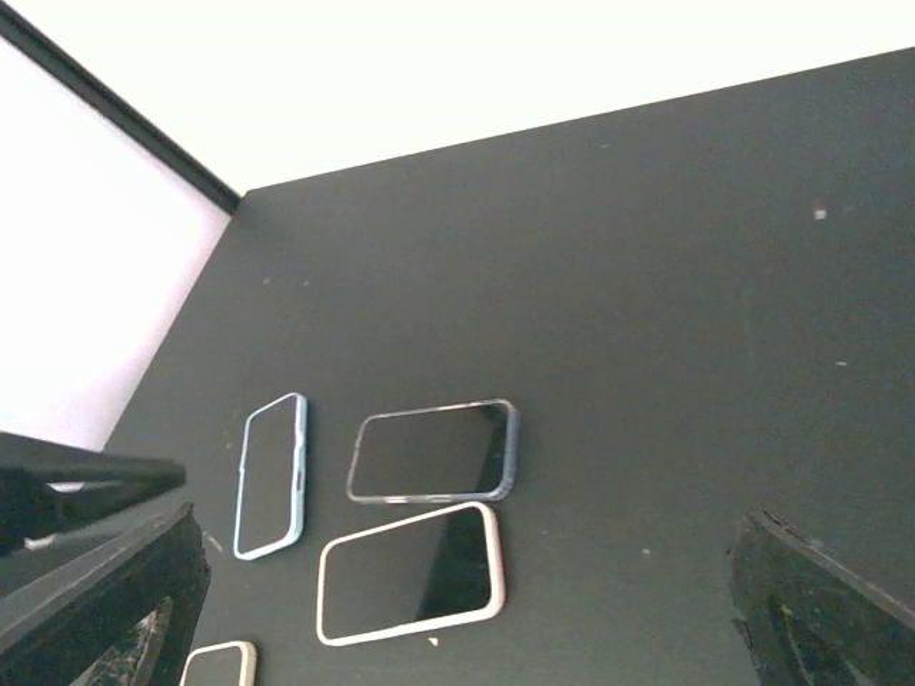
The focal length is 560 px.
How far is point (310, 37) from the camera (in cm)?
58.2
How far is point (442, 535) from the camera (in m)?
0.406
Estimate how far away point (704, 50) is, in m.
0.453
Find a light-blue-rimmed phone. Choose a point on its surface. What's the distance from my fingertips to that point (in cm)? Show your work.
Where the fingertips would meet: pixel (468, 539), depth ≈ 9.6 cm
Light-blue-rimmed phone: pixel (272, 468), depth ≈ 52.4 cm
Ahead = object depth - fingertip depth = 52.4 - 9.6 = 42.8 cm
Right of the fingertips ≈ -17.1 cm
Down from the fingertips ≈ 8.3 cm
Total distance = √(ahead² + right² + down²) = √(42.8² + (-17.1)² + 8.3²) = 46.8 cm
